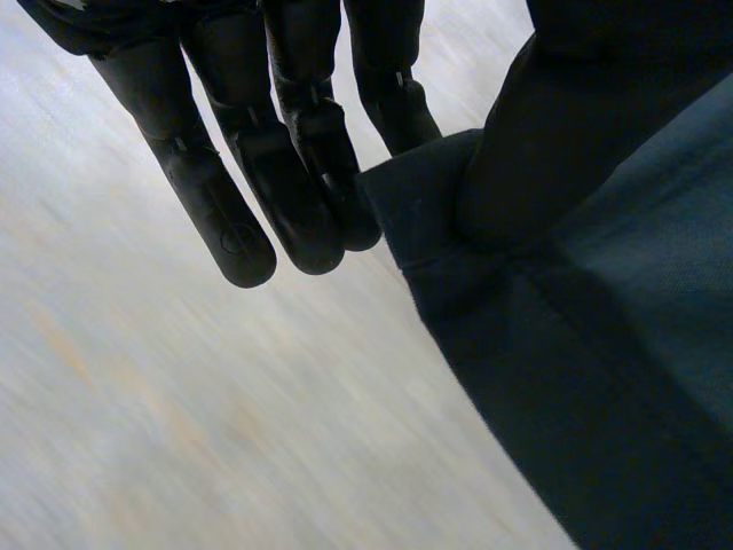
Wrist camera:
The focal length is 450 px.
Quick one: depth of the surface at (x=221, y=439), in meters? 0.487 meters
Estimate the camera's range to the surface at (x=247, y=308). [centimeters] 51.0 centimeters
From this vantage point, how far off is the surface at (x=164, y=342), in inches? 19.5 inches
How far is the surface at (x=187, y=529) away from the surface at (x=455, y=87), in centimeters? 57.8 centimeters
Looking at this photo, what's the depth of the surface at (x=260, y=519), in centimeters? 47.6 centimeters
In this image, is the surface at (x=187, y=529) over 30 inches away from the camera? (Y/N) N
